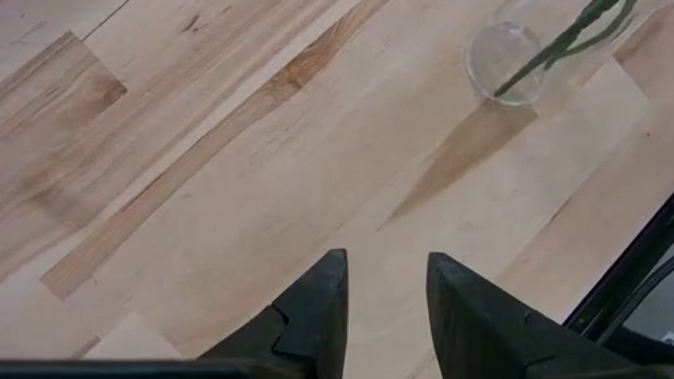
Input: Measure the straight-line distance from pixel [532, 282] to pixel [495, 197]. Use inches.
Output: Roughly 2.3 in.
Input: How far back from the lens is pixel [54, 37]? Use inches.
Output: Roughly 9.3 in.
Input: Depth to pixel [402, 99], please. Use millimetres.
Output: Roughly 263 mm.
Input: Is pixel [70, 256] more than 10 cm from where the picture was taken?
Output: Yes.
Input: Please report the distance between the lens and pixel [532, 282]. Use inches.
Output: Roughly 10.5 in.
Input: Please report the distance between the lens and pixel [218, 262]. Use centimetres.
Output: Roughly 24.1 cm.
